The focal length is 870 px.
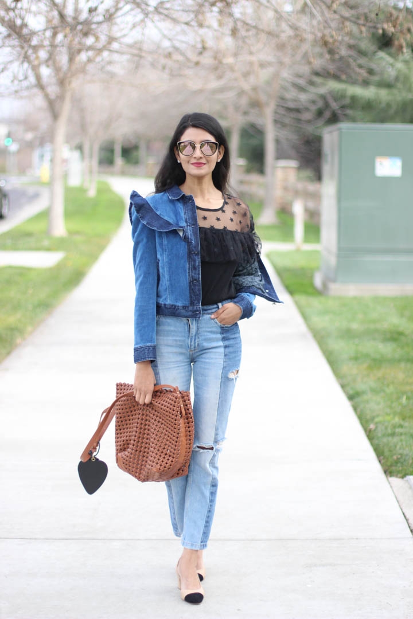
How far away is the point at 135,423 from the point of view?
3.15m

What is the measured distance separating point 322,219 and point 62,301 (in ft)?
13.1

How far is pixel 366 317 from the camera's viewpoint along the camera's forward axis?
945cm

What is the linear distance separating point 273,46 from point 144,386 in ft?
53.7

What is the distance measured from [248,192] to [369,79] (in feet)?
50.1

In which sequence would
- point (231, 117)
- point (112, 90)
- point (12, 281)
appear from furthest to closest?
1. point (112, 90)
2. point (231, 117)
3. point (12, 281)

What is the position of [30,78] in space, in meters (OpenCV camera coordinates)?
(-3.72, -4.89, 18.31)

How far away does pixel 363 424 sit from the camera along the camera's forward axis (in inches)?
219

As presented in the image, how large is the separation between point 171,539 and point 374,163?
7.89m

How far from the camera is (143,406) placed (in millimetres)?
3143

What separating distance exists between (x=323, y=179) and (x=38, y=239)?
309 inches

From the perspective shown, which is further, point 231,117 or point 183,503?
point 231,117

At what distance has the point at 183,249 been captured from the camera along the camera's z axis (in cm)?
309

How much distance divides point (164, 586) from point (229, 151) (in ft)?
5.57

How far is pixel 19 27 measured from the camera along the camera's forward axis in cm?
765

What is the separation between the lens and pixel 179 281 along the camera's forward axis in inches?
122

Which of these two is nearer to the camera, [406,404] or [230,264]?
[230,264]

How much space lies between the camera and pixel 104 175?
76.7 m

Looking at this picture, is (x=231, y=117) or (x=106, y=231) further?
(x=231, y=117)

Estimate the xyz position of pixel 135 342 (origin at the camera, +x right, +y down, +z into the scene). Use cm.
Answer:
(-26, 12, 309)

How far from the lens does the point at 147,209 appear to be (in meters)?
3.10

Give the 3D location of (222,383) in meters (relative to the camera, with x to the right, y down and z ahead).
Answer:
(0.06, 0.28, 3.22)

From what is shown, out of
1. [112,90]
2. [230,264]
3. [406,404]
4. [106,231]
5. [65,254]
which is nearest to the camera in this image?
[230,264]
